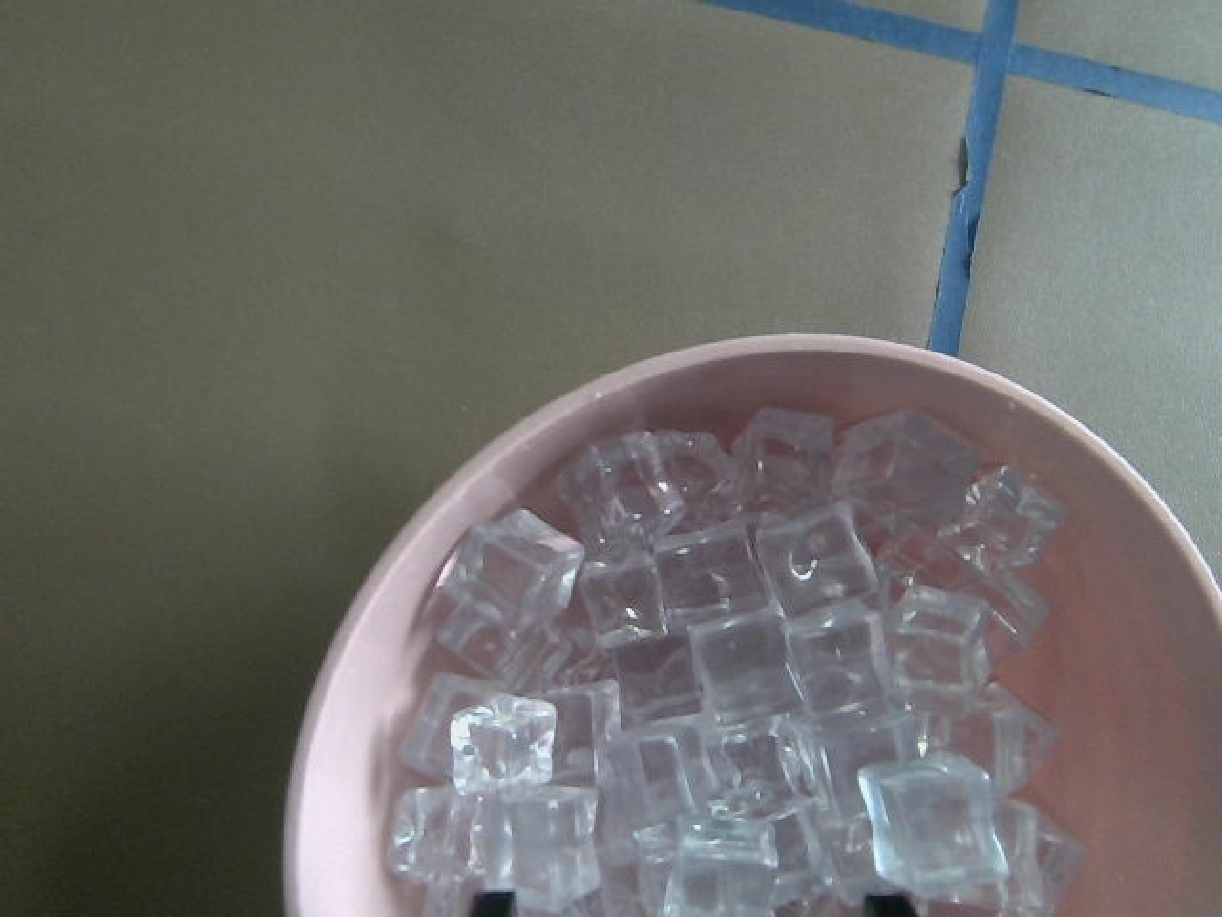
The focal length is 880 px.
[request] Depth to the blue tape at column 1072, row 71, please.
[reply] ~28.4cm
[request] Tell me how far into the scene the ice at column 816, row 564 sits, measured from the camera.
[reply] ~21.5cm
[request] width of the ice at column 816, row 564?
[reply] ~2.5cm
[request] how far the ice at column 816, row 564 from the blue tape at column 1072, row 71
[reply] ~19.3cm
